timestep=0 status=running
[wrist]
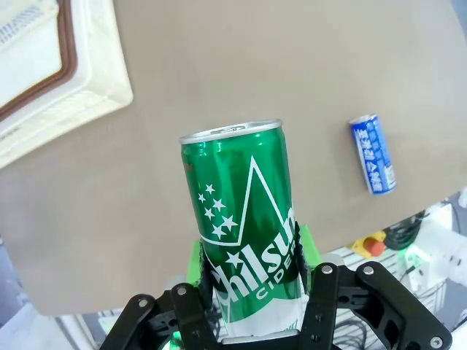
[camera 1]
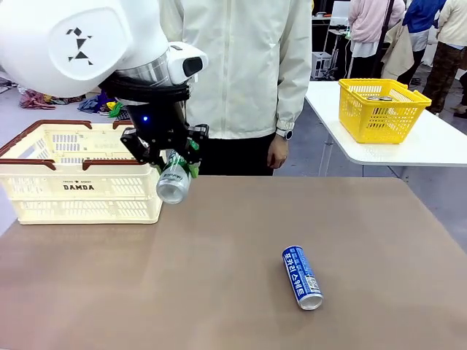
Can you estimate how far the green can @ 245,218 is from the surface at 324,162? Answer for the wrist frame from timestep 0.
The distance from the surface at 324,162 to the green can @ 245,218 is 36 centimeters.

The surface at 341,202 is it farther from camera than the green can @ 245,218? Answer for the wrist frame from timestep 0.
Yep

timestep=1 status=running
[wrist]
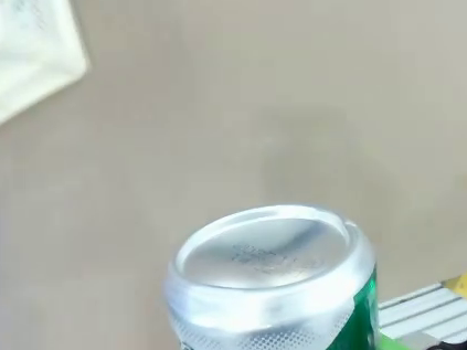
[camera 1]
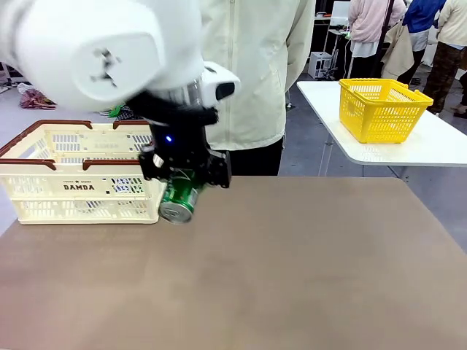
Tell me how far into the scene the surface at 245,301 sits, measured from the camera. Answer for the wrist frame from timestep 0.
The surface at 245,301 has a depth from the camera of 12 centimeters.

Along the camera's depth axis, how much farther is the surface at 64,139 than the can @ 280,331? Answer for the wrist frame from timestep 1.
Compared with the can @ 280,331, the surface at 64,139 is farther from the lens by 34 centimeters.

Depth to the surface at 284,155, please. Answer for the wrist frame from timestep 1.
The depth of the surface at 284,155 is 40 centimeters.

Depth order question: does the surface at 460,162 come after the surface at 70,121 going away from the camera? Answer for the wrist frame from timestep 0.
Yep

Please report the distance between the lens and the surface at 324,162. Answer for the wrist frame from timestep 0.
The camera sees the surface at 324,162 at a depth of 44 centimeters.

